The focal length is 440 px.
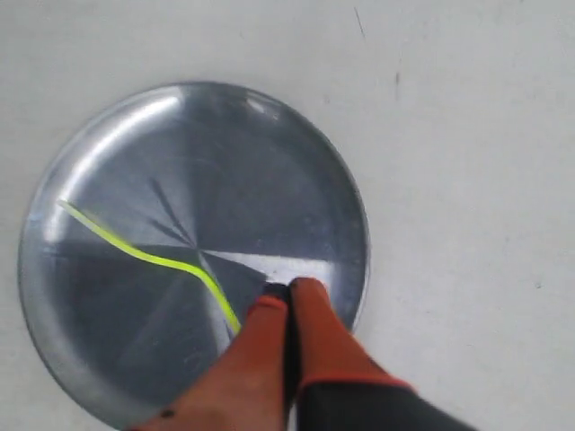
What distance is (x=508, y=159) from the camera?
336 mm

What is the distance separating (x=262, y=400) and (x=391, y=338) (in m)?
0.27

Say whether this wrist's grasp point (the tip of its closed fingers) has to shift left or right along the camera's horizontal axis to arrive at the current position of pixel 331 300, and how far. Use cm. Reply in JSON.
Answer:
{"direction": "right", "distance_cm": 3.1}

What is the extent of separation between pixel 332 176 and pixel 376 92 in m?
0.08

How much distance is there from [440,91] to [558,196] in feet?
0.38

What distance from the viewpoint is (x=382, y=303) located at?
1.059ft

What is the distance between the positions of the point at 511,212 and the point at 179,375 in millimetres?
270

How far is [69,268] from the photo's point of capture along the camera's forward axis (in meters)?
0.34

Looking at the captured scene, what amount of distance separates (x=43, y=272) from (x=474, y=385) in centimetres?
32.2

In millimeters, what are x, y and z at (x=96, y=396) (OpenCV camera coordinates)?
(-134, 141, 315)

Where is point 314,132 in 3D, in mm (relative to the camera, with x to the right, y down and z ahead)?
(21, -48, 333)

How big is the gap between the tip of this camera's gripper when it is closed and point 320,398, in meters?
0.05

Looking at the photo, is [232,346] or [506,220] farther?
[506,220]

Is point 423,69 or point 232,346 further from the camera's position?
point 423,69

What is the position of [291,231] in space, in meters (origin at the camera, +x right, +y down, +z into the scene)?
(0.004, 0.026, 0.336)

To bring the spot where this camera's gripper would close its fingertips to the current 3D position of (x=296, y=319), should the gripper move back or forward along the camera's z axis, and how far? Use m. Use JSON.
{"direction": "back", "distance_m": 0.026}

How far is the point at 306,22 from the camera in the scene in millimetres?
372

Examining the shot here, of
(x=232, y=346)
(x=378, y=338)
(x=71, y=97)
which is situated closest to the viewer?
(x=232, y=346)

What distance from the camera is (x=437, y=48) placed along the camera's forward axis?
0.36 metres

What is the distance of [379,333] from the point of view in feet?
1.04

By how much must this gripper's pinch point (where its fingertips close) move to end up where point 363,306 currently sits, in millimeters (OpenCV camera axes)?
(54, 46, 202)

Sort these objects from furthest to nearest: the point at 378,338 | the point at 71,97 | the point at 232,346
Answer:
the point at 71,97
the point at 378,338
the point at 232,346

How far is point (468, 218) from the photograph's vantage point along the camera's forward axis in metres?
0.33

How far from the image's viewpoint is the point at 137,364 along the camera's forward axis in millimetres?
326

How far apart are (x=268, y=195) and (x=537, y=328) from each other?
0.21m

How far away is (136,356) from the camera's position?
32.8cm
